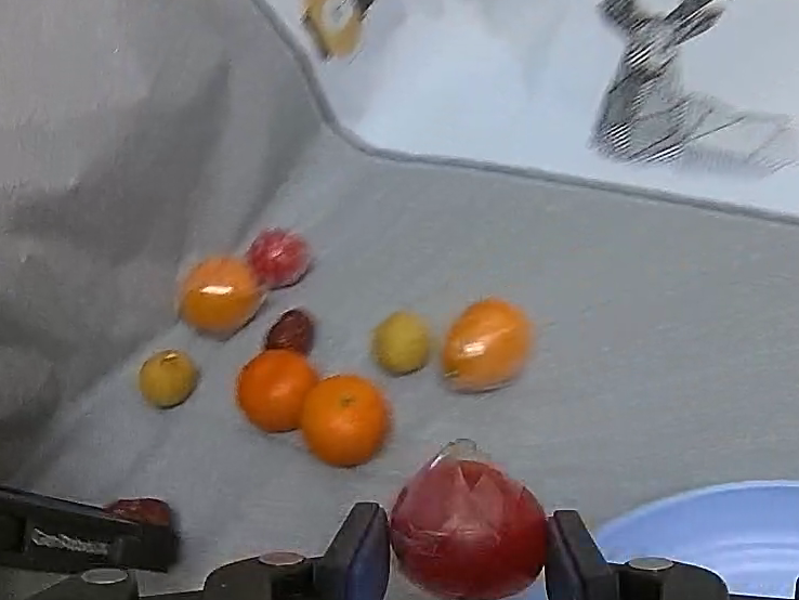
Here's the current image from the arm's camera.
(1) Counting pixel columns from the left edge, does the orange seen at (345, 420) sit in a higher-numbered column than the red fruit seen at (466, 527)?
Solution: no
(2) Cropping steadily from the right border, which object starts losing pixels first: the orange seen at (345, 420) or the red fruit seen at (466, 527)?
Solution: the red fruit
(3) Rotate the picture 90 degrees clockwise: which edge, bottom or top, is the blue plate seen at (760, 537) now closer to?
Solution: bottom
